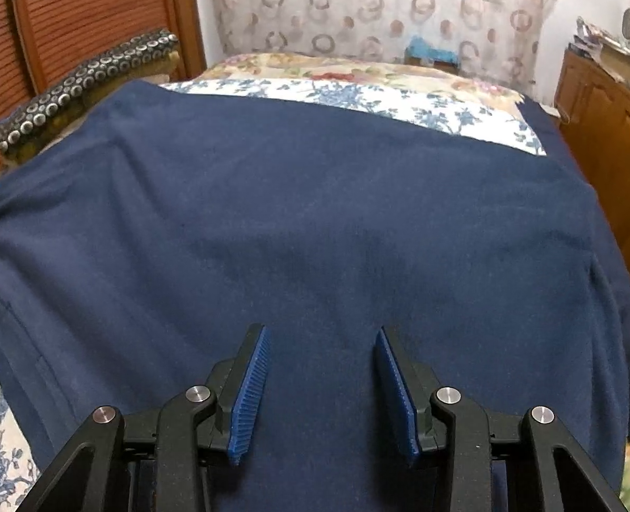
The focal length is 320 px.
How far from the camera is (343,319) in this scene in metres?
0.131

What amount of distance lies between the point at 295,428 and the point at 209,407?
43 millimetres

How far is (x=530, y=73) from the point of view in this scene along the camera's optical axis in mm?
1451

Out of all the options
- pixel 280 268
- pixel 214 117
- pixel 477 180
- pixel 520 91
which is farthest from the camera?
pixel 520 91

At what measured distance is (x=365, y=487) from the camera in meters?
0.090

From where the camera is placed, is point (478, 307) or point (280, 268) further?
point (280, 268)

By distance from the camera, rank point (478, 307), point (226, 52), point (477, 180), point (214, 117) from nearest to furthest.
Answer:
point (478, 307) < point (477, 180) < point (214, 117) < point (226, 52)

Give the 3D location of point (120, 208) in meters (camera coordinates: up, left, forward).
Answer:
(0.032, 0.134, 0.193)

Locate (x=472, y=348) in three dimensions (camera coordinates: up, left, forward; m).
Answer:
(-0.037, -0.063, 0.116)

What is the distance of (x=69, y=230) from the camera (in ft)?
0.604

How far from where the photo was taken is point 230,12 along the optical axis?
1.733 meters

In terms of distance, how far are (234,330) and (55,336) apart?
0.330 ft

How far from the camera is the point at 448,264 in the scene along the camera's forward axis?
14.0 cm

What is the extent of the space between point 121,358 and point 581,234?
24.7cm

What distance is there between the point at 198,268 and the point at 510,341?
0.148 meters

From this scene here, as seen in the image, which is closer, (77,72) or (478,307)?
(478,307)

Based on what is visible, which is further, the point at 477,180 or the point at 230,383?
the point at 477,180

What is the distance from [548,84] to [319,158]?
7.251 ft

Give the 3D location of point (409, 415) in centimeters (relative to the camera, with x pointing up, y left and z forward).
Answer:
(-4.1, -2.4, 7.3)

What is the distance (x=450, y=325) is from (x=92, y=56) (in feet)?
3.968

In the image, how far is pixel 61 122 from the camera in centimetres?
29.0

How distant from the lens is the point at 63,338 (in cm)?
12.4

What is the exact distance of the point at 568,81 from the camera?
1310 mm
